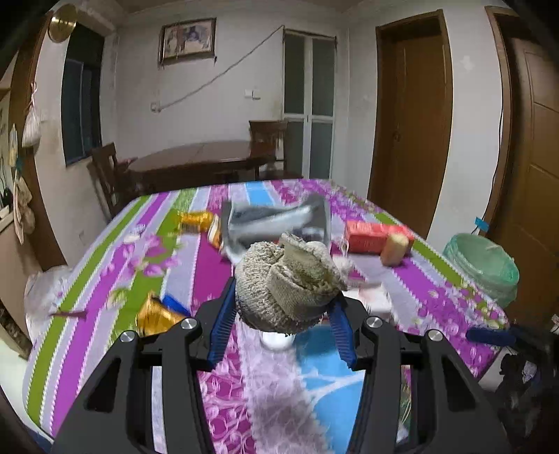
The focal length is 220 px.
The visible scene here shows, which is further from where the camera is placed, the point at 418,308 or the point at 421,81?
the point at 421,81

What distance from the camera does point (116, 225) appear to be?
0.443 m

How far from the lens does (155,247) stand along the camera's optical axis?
36.3cm

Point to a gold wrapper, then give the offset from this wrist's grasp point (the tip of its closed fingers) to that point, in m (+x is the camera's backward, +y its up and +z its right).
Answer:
(155,316), offset (-0.054, -0.055, -0.131)

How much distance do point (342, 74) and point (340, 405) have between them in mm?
2767

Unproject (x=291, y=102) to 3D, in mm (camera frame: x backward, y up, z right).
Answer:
(-2047, 1417, 117)

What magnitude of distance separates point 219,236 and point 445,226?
1.567m

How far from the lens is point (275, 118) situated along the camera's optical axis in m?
2.051

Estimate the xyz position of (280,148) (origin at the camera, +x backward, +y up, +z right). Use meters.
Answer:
(-2.198, 0.889, -0.005)

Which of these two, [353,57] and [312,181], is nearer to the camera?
[312,181]

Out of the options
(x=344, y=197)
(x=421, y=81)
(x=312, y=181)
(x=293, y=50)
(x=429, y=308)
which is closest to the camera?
(x=429, y=308)

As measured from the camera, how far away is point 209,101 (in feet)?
5.845

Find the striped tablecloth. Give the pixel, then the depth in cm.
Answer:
(210, 279), 29.3 cm

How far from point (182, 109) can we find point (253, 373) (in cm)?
228.7

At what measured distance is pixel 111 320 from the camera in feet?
0.666

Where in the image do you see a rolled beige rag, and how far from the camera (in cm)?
(288, 285), 8.4 cm

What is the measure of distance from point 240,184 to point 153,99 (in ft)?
6.151

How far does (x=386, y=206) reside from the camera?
84.60 inches

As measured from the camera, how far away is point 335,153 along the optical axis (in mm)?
2412

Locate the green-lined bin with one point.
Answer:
[484,265]

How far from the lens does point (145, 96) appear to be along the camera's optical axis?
153.6cm

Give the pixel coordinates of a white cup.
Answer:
[276,341]

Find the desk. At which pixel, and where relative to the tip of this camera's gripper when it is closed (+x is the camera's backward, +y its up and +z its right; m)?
(437,279), offset (-0.148, -0.045, 0.257)
